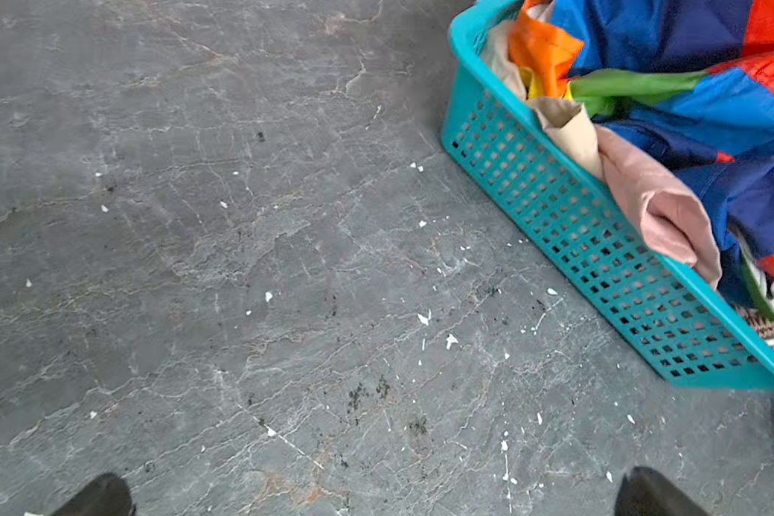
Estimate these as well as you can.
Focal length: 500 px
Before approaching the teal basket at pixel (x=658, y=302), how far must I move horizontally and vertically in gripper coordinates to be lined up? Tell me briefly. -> Move 21.1 cm to the right and 12.5 cm down.
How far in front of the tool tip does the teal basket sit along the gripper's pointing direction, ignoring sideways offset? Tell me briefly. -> 24.2 cm from the fingertips.
